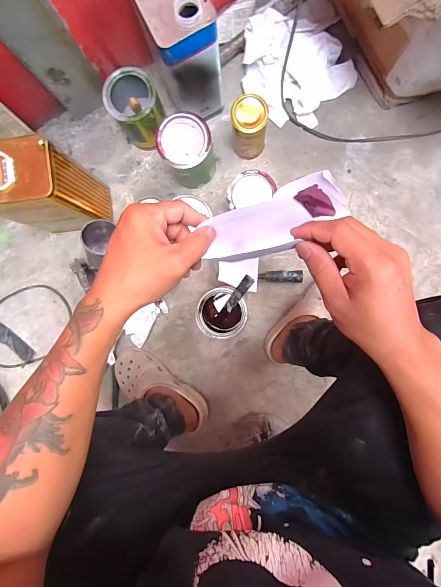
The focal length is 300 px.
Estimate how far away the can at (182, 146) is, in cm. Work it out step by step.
Edges: (186, 112), (186, 188)
True size ≈ 16.4 cm
Size in the image = 188 - 112 = 76 px
Distance = focal length * true size / size in the image = 300 * 16.4 / 76 = 64.7 cm
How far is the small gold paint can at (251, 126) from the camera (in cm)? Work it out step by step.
Edges: (249, 94), (249, 159)
True size ≈ 13.9 cm
Size in the image = 159 - 94 = 65 px
Distance = focal length * true size / size in the image = 300 * 13.9 / 65 = 64.2 cm
